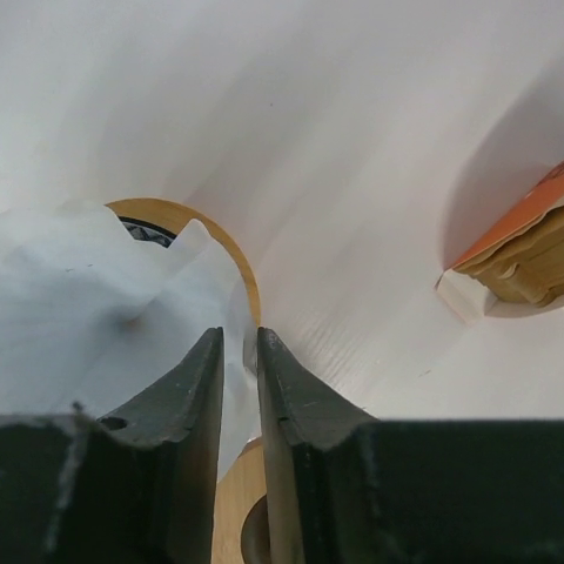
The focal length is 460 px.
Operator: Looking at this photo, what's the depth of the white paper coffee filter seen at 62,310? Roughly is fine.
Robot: Approximately 17 centimetres.
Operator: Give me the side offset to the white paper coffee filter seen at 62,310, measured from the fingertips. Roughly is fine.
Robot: Left by 6 centimetres.
